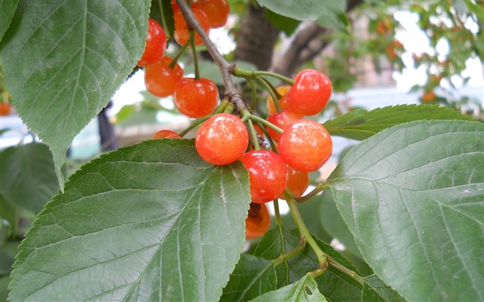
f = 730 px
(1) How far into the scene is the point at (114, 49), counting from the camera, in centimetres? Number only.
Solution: 23.6
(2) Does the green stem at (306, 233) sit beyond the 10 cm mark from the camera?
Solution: Yes.
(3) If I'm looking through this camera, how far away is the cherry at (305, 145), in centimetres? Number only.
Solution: 23.5
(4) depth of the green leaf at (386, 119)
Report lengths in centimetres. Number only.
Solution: 25.8
